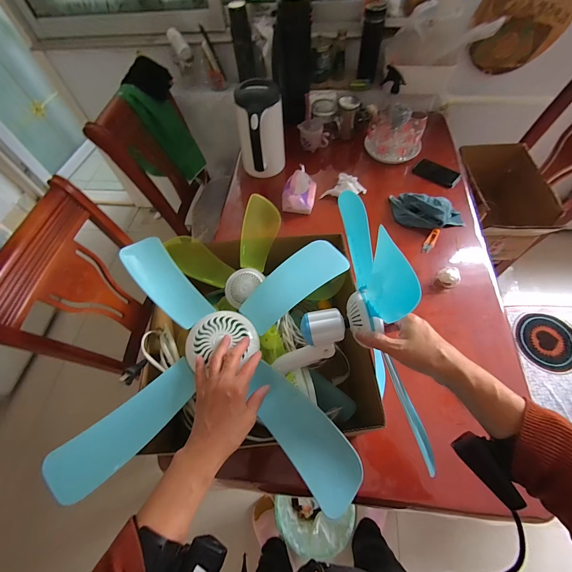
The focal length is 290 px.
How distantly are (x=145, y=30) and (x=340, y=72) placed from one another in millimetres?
782

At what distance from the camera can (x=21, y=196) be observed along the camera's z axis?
180.9cm

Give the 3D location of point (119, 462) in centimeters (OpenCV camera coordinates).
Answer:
(-21.7, 23.1, 37.4)

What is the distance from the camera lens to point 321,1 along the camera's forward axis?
1.02 m

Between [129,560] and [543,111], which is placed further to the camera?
[543,111]

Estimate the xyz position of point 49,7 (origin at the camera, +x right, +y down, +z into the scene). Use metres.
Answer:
(-0.886, -1.043, 1.075)

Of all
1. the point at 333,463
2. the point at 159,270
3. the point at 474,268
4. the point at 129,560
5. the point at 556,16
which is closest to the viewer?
the point at 129,560

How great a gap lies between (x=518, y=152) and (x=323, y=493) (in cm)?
123.6

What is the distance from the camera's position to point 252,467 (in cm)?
74.0

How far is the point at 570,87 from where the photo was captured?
36.62 inches

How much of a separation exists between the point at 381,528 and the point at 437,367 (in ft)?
3.48

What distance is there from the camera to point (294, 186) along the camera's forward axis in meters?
0.84

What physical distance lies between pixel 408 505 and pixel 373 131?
1.01 meters

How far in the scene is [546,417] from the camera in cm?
27.7

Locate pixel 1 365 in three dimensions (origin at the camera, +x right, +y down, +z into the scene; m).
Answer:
(-1.241, 0.346, 1.250)

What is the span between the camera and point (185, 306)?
48.0cm

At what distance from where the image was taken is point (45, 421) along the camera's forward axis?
1.42 m

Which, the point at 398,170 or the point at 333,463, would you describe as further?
the point at 398,170

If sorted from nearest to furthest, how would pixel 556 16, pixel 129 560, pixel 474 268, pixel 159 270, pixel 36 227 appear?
pixel 129 560 < pixel 159 270 < pixel 36 227 < pixel 474 268 < pixel 556 16

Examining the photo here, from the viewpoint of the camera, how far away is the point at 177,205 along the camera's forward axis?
45.67 inches

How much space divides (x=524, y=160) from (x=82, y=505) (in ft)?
8.52

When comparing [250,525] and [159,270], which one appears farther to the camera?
[250,525]

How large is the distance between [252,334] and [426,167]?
2.758 feet
